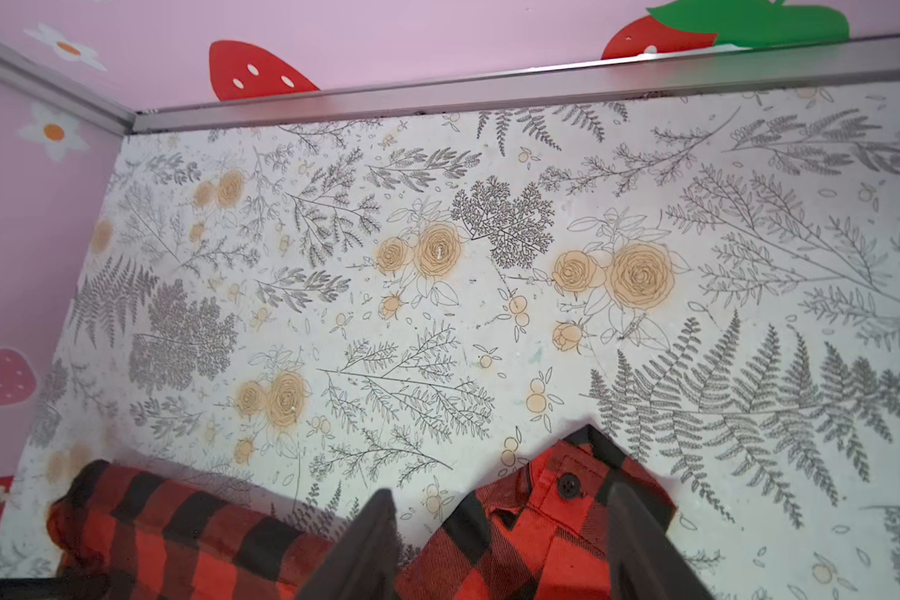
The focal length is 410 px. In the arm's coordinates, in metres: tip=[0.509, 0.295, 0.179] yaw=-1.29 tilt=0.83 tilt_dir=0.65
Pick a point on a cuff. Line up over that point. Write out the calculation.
Cuff: at (566, 483)
Going straight down, the gripper lands at: (598, 449)
Gap right in the image: about -0.018 m
Gap up in the image: about -0.017 m
Image right, in the arm's axes = (cos(yaw), sin(yaw)) = (cos(-1.29), sin(-1.29)) = (0.277, -0.961)
Image up, in the arm's axes = (-sin(yaw), cos(yaw)) = (0.961, 0.277)
Move = gap right * image right + gap up * image up = -0.018 * (0.277, -0.961) + (-0.017) * (0.961, 0.277) = (-0.021, 0.013) m
New position = tip + move = (0.509, 0.295) + (-0.021, 0.013) = (0.488, 0.308) m
Distance to move = sqrt((-0.021)^2 + 0.013^2) = 0.025 m
Lined up before moving (within 0.02 m)? 0.025 >= 0.02, so no
